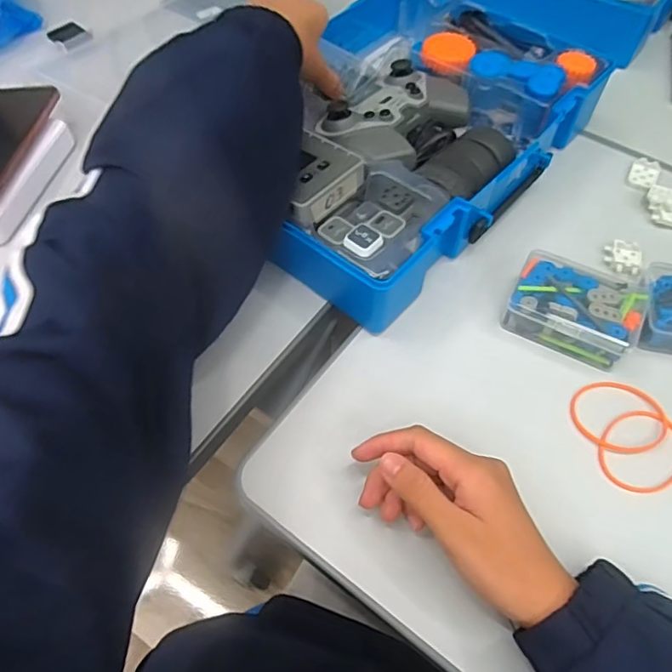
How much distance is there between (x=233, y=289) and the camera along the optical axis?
14.13 inches

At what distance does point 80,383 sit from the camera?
0.228m

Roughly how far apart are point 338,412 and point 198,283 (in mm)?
146

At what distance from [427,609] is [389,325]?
0.205 meters

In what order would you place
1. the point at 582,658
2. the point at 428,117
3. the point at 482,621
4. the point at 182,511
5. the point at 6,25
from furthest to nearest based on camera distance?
the point at 182,511 > the point at 6,25 > the point at 428,117 > the point at 482,621 > the point at 582,658

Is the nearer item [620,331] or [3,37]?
[620,331]

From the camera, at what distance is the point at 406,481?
12.21 inches

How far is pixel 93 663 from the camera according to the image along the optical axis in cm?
22.9

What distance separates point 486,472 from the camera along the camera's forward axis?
30.6cm

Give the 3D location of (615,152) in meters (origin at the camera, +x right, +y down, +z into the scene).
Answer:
(0.277, -0.182, 0.531)

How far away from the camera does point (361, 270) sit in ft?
1.257

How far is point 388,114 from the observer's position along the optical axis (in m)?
0.467

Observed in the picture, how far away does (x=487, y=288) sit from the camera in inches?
18.20

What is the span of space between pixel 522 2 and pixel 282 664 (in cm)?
74.3

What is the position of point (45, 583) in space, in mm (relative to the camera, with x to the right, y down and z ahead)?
(-102, 87, 188)

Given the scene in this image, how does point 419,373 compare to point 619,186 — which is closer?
point 419,373

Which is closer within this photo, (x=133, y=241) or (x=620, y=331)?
(x=133, y=241)

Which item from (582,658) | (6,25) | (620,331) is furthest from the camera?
(6,25)

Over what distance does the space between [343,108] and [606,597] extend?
408 mm

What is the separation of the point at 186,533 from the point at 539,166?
2.565 feet

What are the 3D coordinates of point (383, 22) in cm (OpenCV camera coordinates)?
(5.5, -36.3, 62.0)

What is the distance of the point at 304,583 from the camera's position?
1.589ft

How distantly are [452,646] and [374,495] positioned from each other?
9.7 centimetres
